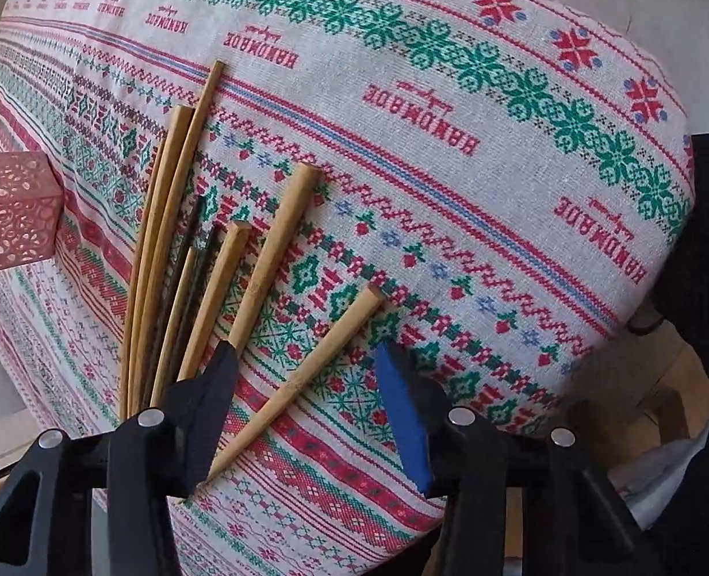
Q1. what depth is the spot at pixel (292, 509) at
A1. The spot at pixel (292, 509) sits about 16.6 centimeters away.

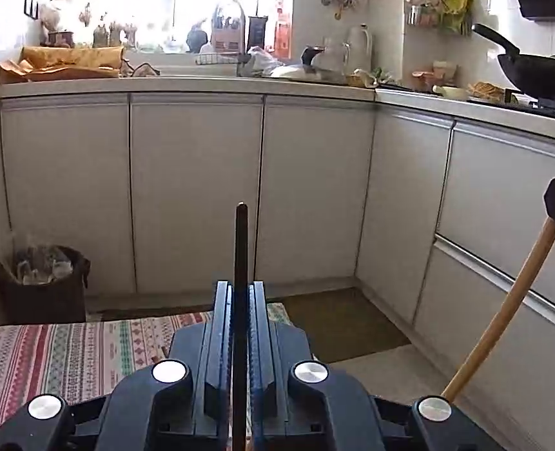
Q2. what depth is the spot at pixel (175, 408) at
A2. The spot at pixel (175, 408) sits about 7.3 centimeters away.

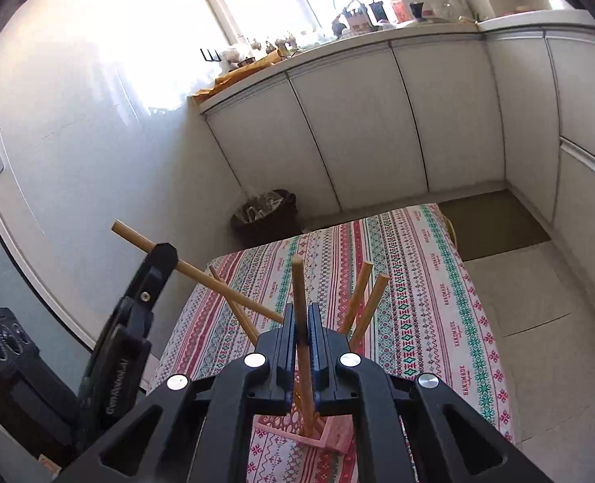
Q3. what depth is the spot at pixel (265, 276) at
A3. The spot at pixel (265, 276) sits about 52.7 centimeters away.

